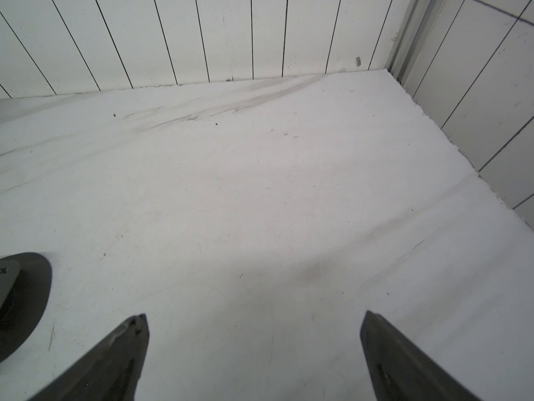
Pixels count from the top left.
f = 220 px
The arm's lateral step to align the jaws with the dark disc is 17.1 cm left.
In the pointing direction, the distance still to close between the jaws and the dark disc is 4.7 cm.
